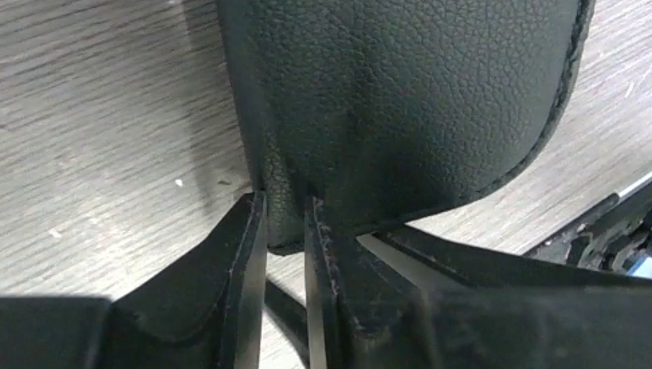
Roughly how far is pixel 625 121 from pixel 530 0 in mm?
215

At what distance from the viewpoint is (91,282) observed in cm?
16.6

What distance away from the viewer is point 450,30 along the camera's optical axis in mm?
145

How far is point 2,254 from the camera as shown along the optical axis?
0.14 meters

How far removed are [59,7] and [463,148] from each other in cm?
11.5

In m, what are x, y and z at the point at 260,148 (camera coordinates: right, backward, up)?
(-0.017, -0.147, 0.009)

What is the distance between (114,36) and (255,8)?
0.03m

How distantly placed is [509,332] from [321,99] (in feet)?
0.37

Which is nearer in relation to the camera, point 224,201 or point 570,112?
point 224,201

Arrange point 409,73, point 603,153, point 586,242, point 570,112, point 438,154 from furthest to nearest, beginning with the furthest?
point 586,242 > point 603,153 > point 570,112 > point 438,154 > point 409,73

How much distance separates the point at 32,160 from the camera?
5.15 inches

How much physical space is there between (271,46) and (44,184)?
0.06m

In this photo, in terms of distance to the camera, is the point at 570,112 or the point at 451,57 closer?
the point at 451,57

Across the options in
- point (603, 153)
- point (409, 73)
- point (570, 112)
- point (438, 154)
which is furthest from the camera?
point (603, 153)

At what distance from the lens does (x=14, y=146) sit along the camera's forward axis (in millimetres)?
126

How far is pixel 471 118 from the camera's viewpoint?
0.546 feet

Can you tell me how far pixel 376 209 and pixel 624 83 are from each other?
0.20 metres

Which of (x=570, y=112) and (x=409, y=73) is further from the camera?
(x=570, y=112)

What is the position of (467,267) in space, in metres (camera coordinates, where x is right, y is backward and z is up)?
(0.038, -0.161, -0.022)

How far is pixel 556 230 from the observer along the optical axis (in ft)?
1.21

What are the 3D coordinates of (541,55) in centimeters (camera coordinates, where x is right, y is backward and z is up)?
(6.0, -16.2, 3.6)

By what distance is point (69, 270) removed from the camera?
0.518ft

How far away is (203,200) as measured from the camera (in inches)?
6.77
